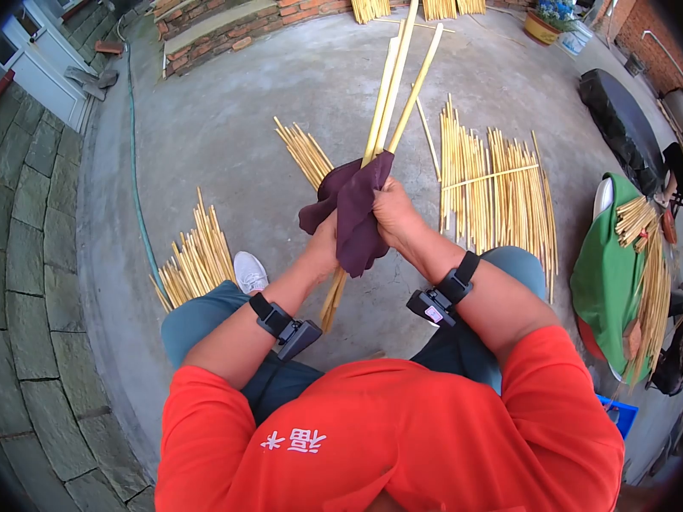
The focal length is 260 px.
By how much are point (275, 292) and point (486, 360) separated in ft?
1.04

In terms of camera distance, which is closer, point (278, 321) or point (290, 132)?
point (278, 321)

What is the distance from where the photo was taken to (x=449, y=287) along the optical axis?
305 millimetres

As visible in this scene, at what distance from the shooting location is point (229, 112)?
0.96 meters

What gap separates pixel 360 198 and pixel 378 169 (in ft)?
0.16

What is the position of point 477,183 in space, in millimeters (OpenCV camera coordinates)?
(499, -262, 839)

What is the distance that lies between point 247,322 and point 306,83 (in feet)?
3.52

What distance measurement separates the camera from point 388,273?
0.80m

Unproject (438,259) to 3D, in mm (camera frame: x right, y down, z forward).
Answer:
(118, 5, 305)

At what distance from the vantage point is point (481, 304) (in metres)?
0.28

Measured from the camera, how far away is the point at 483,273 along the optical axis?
28.8 cm

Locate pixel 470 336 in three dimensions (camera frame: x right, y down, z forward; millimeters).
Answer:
(183, 115, 329)

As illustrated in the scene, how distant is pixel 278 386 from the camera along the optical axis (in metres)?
0.36

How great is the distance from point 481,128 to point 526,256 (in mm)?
827

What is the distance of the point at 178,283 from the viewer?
0.78 m

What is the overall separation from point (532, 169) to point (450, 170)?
41.0cm

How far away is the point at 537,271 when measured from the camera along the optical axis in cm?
31.3

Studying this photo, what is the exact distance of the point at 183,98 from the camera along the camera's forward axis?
1018 mm

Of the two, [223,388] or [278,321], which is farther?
[278,321]

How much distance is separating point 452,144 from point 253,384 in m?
0.99

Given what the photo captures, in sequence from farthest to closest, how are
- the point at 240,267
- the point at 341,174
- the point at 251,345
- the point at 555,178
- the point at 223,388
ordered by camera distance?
the point at 555,178
the point at 240,267
the point at 341,174
the point at 251,345
the point at 223,388

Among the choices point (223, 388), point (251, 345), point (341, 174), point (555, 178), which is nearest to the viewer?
point (223, 388)
